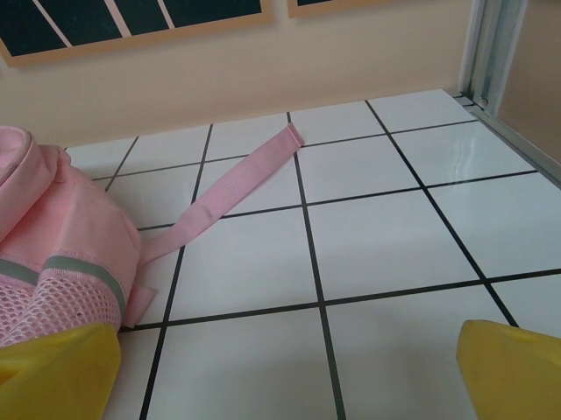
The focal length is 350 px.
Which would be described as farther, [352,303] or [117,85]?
[117,85]

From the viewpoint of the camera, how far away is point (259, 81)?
450 mm

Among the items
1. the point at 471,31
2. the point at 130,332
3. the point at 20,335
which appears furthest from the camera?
the point at 471,31

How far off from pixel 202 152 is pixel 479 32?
0.37 m

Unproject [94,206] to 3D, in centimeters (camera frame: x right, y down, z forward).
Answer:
(-12.1, -0.4, 22.3)

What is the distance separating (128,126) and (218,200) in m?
0.26

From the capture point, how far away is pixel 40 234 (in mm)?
197

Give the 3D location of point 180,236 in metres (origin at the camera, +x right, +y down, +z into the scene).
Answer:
(-0.081, 0.019, 0.282)

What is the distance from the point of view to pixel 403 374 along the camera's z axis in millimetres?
174

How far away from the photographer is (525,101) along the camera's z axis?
1.293ft

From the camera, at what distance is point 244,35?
41.8 centimetres

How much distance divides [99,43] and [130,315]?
35.5 cm

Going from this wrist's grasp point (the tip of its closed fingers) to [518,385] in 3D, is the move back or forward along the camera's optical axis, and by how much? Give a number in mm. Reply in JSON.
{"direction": "back", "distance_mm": 23}

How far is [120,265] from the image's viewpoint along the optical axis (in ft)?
0.69

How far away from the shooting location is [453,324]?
19.1 cm

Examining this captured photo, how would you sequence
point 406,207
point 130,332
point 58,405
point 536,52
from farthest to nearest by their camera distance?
point 536,52, point 406,207, point 130,332, point 58,405

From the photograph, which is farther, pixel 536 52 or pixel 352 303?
pixel 536 52

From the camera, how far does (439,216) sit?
259 millimetres

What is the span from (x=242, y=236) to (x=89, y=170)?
0.24 m

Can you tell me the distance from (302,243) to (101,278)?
0.14 m

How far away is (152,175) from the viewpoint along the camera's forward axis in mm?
369

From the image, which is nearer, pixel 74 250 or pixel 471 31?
pixel 74 250

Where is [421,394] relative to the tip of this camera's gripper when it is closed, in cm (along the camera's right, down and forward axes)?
(6.6, 5.3, 7.2)

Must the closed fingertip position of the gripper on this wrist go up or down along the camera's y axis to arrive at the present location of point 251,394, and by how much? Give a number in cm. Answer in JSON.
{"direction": "down", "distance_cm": 5.9}

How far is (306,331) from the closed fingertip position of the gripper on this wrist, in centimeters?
11.4

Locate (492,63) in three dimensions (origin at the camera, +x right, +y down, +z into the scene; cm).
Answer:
(26.5, -18.8, 42.8)

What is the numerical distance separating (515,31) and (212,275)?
0.43 metres
